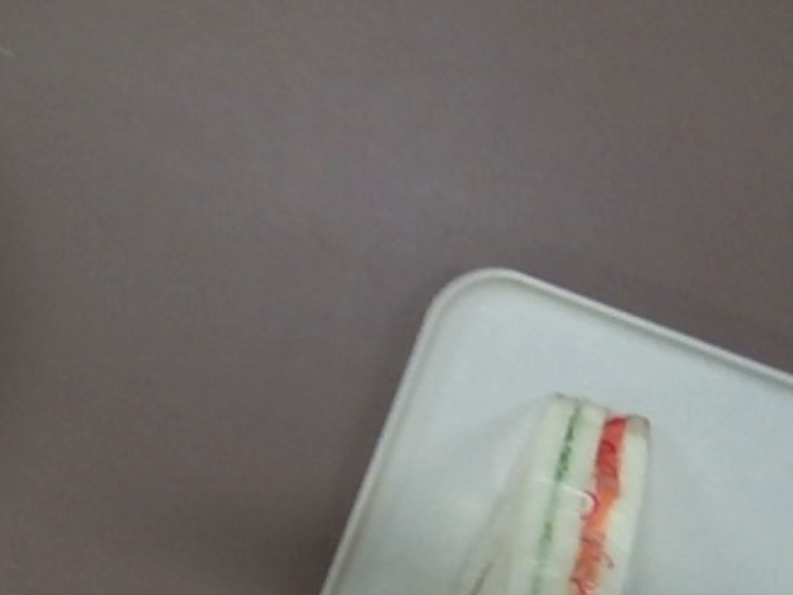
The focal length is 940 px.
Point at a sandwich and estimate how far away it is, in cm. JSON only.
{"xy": [559, 547], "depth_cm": 38.9}
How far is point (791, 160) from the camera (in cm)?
43.0
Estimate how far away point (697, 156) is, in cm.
43.3
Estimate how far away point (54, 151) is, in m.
0.454
